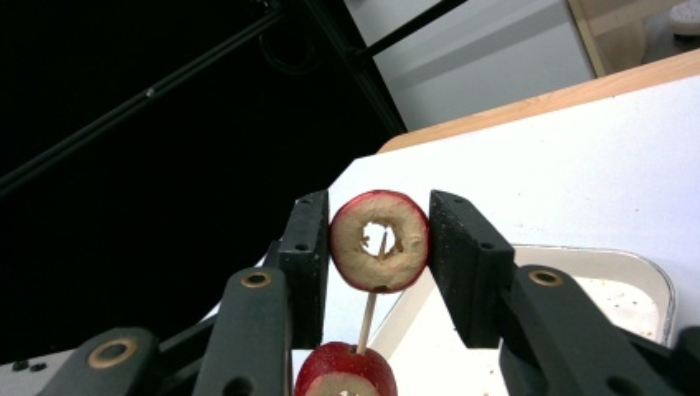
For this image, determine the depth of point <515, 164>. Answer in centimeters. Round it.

34cm

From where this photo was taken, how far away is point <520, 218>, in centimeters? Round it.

28cm

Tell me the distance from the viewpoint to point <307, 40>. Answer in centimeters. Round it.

134cm

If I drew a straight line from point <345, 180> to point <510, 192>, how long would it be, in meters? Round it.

0.32m

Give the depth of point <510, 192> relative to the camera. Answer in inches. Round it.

12in

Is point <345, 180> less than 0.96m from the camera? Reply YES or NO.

YES

